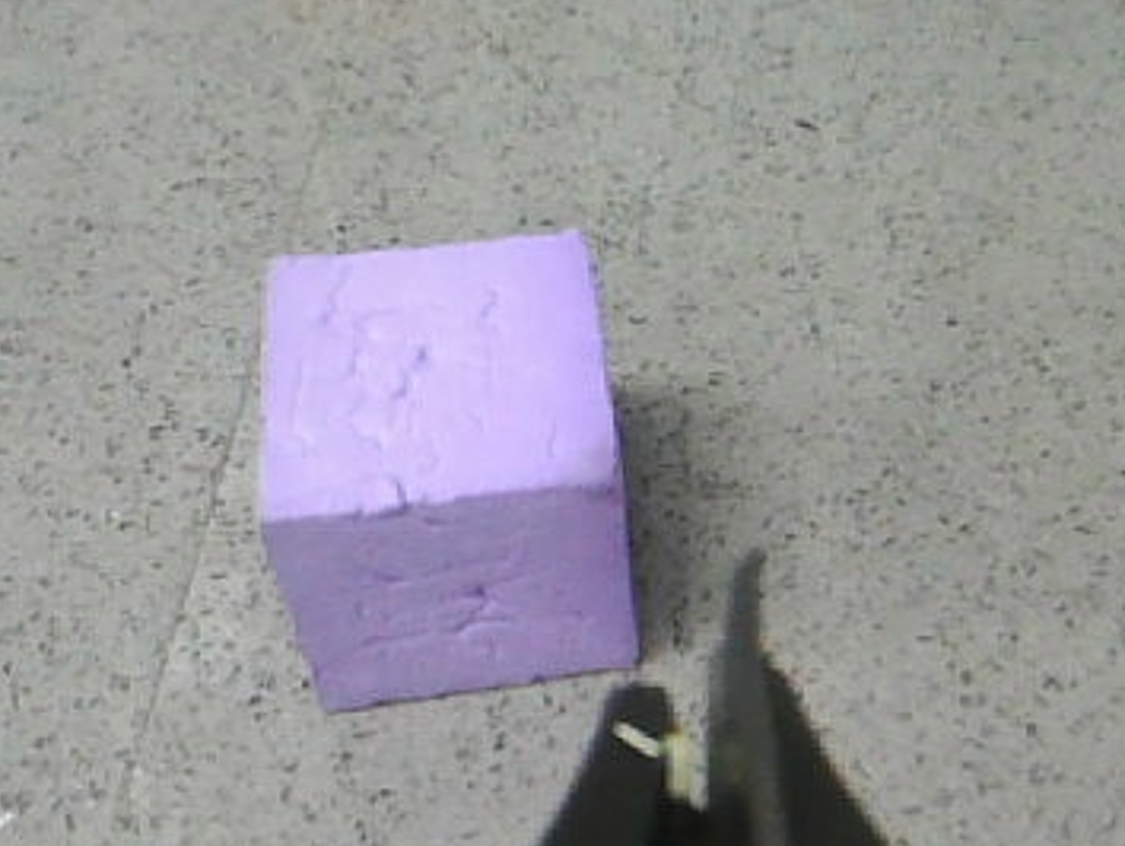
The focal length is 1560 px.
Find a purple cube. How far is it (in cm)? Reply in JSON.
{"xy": [440, 440], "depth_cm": 25.6}
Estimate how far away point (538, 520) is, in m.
0.255
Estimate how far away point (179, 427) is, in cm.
33.7
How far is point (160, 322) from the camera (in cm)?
35.7
